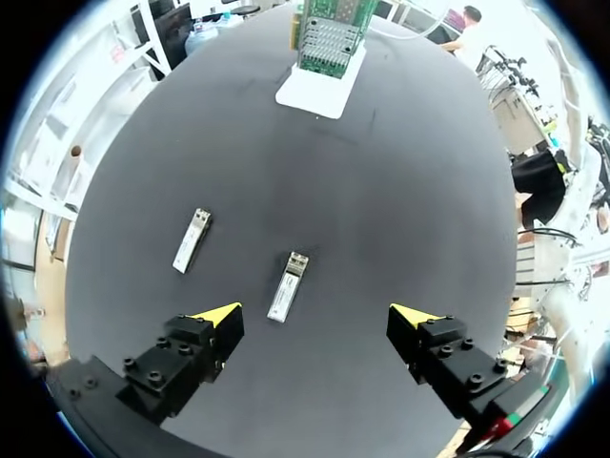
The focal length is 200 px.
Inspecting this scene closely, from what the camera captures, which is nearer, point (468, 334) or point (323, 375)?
point (323, 375)

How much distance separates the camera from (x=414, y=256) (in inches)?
7.16

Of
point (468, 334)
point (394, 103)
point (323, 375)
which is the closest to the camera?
point (323, 375)

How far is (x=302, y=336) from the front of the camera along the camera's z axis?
6.04 inches

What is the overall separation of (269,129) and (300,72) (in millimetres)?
80

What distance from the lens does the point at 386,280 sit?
0.173m

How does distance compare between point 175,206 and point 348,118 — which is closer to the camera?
point 175,206

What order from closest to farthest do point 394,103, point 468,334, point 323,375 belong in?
point 323,375
point 468,334
point 394,103

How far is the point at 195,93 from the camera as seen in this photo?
186 mm

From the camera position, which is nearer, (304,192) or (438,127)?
(304,192)

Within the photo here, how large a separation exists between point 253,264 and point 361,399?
0.171 metres

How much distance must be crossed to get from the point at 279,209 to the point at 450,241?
190 mm

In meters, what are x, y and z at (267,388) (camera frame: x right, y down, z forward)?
(-0.043, 0.140, 0.138)

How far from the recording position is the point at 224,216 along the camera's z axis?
0.163 meters

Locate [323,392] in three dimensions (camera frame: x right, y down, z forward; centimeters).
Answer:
(0.8, 14.8, 14.4)

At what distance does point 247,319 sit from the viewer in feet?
0.492

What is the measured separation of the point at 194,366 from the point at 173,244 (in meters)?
0.137

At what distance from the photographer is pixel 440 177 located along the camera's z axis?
208 mm

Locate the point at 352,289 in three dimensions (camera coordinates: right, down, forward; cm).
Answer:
(3.2, 4.9, 16.7)

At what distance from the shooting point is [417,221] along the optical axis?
0.190 metres

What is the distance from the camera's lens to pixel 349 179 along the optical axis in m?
0.187

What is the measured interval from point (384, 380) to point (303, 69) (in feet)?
1.117

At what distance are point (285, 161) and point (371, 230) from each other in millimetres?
103
